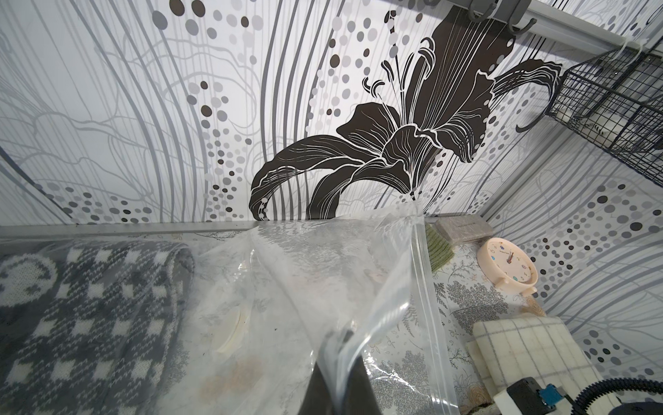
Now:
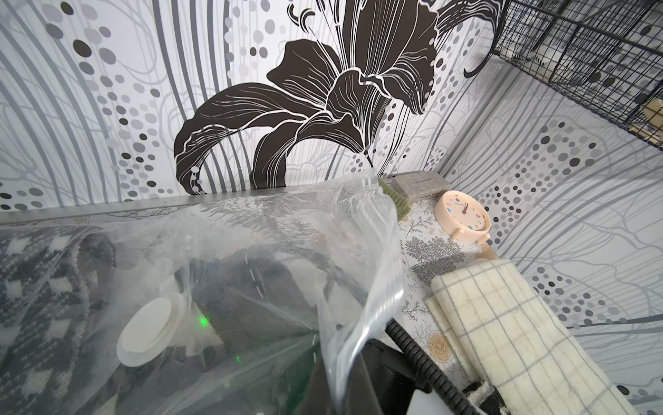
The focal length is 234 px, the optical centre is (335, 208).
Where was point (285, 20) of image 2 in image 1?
[359, 88]
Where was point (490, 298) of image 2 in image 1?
[535, 355]
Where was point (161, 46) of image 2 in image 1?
[261, 109]
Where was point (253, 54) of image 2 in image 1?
[328, 114]
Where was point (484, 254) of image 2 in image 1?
[529, 308]
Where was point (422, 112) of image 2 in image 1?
[470, 161]
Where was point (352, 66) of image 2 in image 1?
[410, 123]
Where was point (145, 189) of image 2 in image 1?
[223, 213]
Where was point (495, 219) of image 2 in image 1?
[542, 271]
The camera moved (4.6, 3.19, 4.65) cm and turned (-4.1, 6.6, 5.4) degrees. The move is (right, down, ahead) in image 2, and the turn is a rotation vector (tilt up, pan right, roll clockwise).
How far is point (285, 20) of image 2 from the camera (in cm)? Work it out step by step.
Same point in image 1: (359, 88)
Lens distortion: small, but non-square pixels can throw off triangulation
Estimated depth ~ 31.8 cm
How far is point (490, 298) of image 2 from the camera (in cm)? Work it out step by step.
Same point in image 1: (535, 355)
Lens distortion: small, but non-square pixels can throw off triangulation
Estimated depth ~ 39.4 cm
